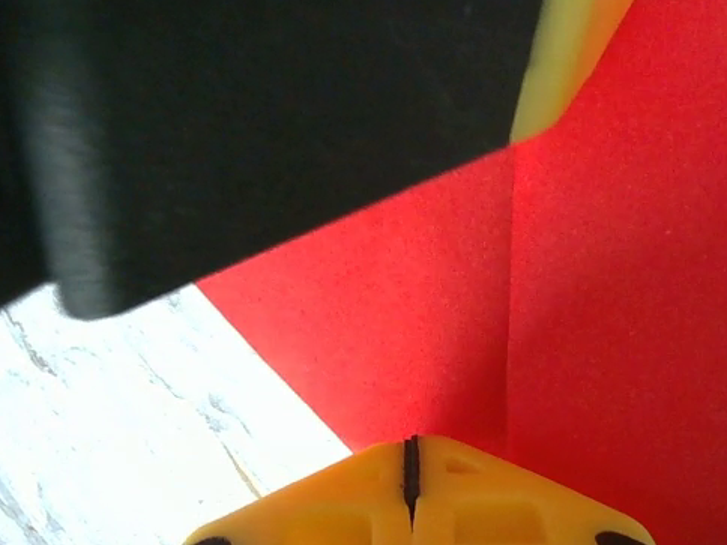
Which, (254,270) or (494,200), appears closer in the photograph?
(494,200)

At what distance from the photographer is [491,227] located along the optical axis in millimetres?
90

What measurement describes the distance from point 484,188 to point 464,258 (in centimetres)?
1.2

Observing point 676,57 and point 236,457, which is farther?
point 236,457

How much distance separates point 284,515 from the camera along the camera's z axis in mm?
71

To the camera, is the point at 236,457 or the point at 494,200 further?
the point at 236,457

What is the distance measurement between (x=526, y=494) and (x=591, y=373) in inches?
1.00

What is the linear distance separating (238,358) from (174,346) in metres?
0.022

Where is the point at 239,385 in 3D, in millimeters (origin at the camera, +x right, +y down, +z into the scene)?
(-28, 26, 139)

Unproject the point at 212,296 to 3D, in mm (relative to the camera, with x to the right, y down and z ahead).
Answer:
(-34, 5, 134)

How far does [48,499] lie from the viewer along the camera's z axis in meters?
0.227

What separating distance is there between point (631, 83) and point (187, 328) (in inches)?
4.38

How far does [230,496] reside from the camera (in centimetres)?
15.6

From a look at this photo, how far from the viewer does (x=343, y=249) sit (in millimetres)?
108

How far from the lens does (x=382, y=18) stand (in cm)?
3.6

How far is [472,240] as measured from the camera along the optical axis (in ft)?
0.304

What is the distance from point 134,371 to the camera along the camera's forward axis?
0.538 ft

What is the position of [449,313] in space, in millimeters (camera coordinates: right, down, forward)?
(15, 7, 99)

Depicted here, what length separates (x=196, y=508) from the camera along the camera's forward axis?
0.552 ft

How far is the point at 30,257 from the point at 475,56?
0.034 m

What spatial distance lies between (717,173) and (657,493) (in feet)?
0.164

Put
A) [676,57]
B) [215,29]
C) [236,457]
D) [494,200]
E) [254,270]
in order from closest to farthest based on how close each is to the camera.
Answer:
[215,29], [676,57], [494,200], [254,270], [236,457]

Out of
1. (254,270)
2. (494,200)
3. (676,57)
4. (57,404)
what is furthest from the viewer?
(57,404)
